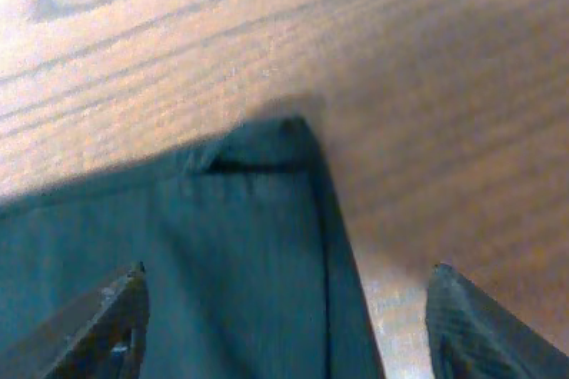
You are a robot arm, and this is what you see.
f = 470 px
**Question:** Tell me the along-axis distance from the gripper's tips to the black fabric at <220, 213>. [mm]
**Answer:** 66

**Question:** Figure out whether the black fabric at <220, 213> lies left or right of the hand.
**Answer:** left

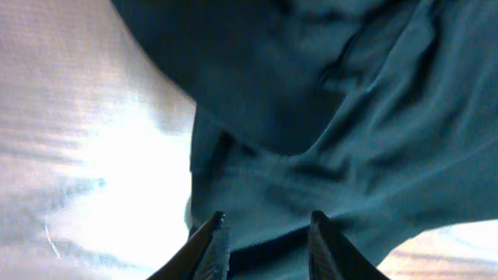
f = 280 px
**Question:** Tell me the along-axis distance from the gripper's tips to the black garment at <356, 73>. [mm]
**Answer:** 90

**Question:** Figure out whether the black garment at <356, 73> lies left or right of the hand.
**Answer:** right

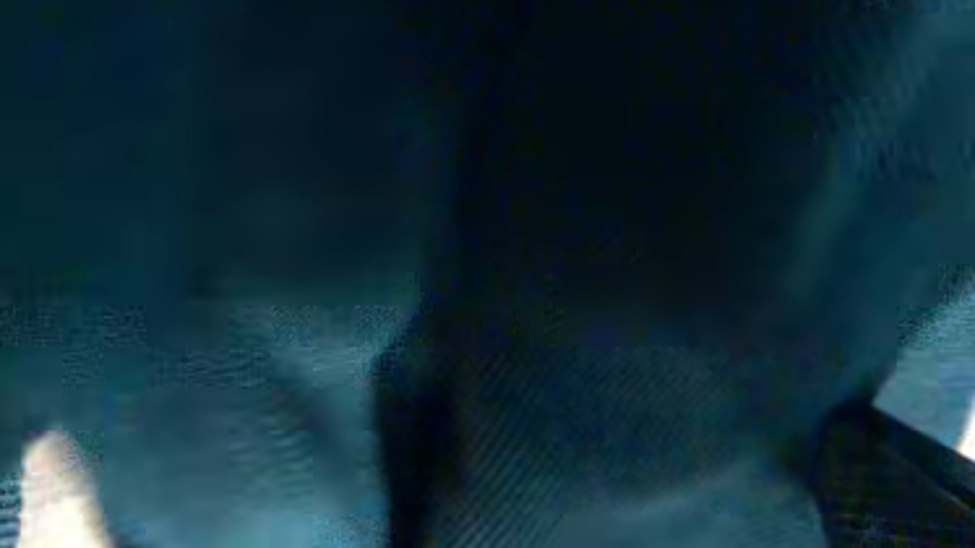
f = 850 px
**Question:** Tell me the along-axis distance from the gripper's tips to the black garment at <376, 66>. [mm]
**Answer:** 12

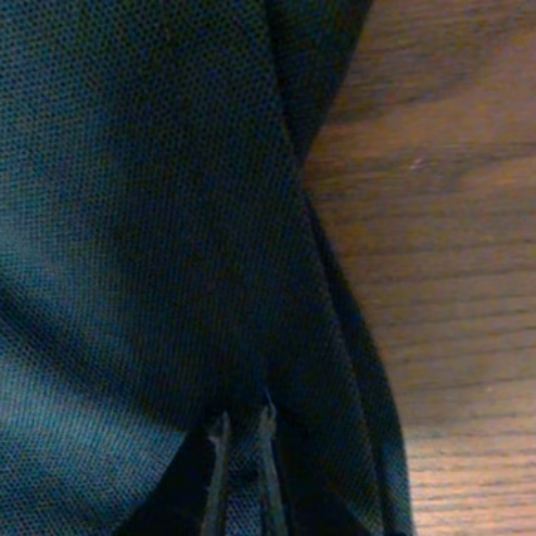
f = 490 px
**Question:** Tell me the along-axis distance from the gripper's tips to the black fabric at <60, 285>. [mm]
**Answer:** 8

